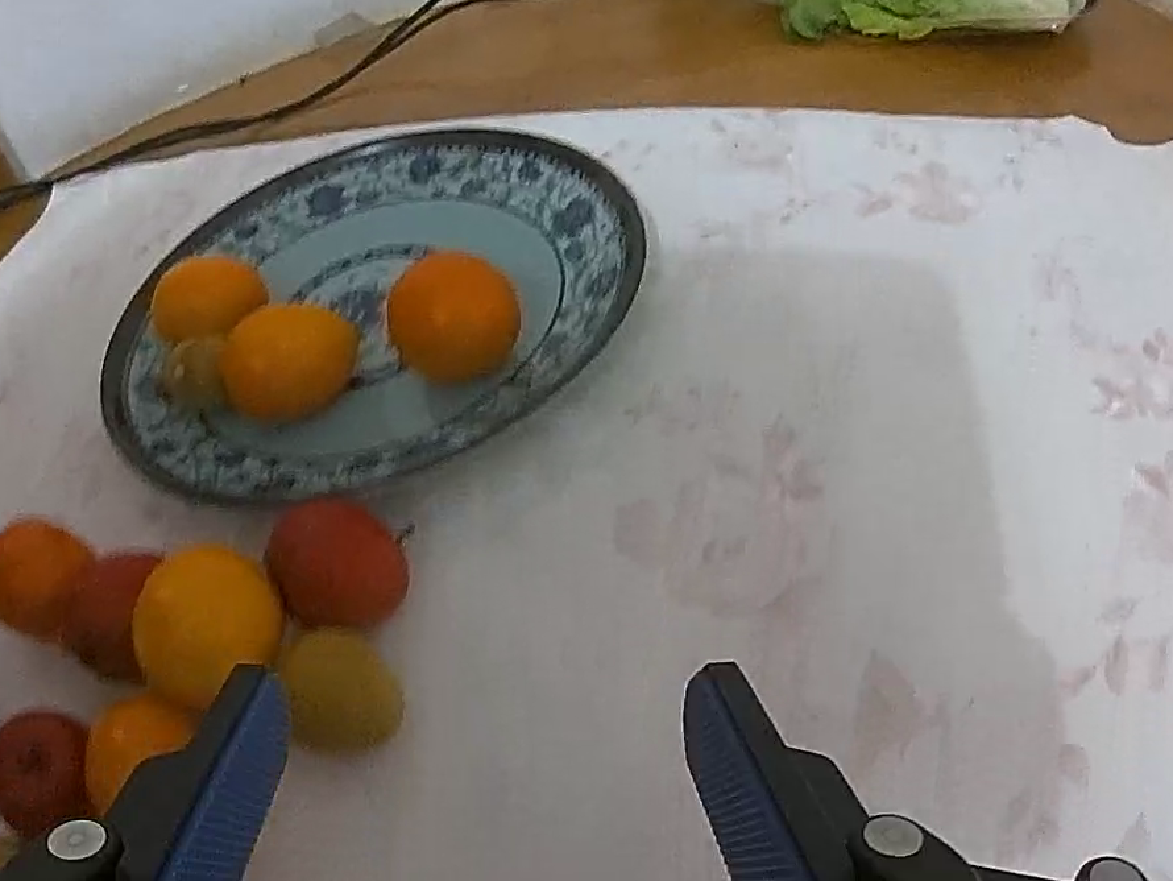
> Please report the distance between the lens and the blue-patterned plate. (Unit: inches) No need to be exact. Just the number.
11
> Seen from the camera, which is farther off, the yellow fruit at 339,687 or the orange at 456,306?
orange
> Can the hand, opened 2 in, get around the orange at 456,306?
yes
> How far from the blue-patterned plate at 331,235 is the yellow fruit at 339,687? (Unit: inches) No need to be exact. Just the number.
7
